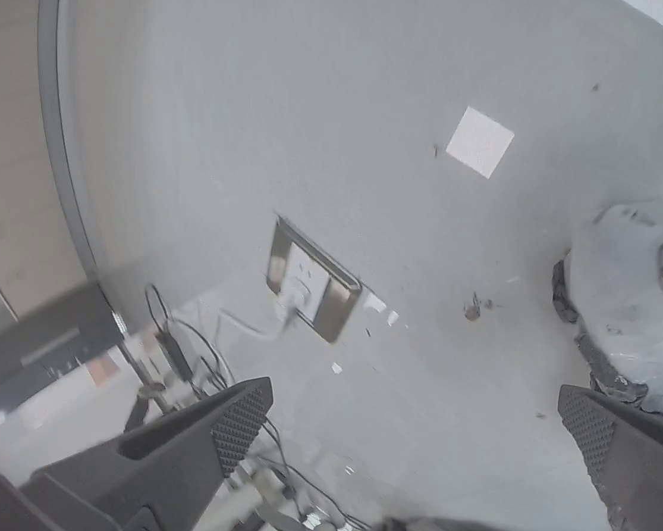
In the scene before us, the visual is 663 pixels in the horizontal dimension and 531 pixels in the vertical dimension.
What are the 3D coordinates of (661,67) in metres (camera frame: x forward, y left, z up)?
(0.078, -0.165, 0.102)

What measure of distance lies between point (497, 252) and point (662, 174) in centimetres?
11.8

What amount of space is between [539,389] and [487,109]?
0.225 m

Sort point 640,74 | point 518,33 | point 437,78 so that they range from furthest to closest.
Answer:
point 437,78, point 518,33, point 640,74

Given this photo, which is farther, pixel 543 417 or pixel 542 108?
pixel 543 417

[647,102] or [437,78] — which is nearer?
[647,102]

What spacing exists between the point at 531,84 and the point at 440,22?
0.071 meters

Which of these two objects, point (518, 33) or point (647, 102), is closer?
point (647, 102)

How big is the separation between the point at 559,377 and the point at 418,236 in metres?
0.162

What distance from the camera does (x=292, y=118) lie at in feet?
0.856

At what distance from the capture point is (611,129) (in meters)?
0.112

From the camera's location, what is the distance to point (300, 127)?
0.848 ft

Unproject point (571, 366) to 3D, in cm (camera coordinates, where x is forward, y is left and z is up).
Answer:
(18.2, -17.6, -8.3)

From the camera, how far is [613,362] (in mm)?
93

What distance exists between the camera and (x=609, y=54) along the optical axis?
0.312 feet

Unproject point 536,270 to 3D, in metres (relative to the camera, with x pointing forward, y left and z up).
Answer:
(0.176, -0.135, -0.006)

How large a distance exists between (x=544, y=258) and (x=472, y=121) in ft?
0.336

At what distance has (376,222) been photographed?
247mm

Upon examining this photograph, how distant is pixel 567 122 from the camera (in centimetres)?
12.7

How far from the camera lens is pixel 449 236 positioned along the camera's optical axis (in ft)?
0.686

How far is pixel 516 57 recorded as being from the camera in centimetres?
13.0

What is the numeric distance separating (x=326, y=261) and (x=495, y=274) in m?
0.161

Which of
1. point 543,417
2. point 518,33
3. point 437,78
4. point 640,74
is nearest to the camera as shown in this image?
point 640,74
